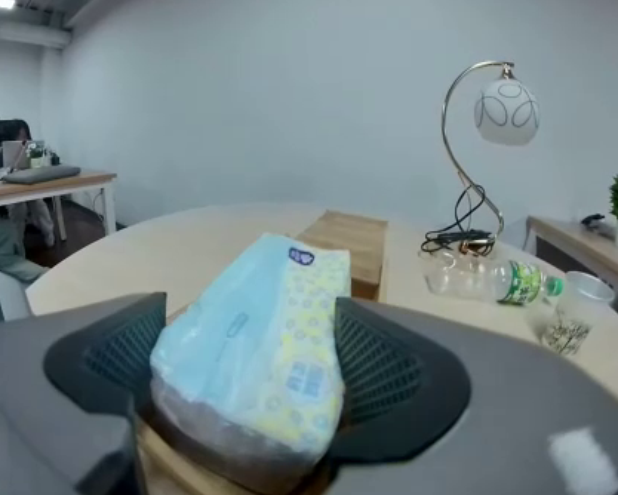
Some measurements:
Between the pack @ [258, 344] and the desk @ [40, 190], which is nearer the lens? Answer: pack
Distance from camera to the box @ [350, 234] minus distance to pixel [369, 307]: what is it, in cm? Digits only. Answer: 23.8
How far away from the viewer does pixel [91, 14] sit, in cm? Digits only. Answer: 76.7
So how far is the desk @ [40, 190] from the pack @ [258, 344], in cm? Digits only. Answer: 117.5
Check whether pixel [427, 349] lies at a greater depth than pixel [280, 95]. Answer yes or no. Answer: No.
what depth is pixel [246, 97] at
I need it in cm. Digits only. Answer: 103.1
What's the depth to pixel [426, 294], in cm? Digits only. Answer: 35.2
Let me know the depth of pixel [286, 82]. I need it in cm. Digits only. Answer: 96.3
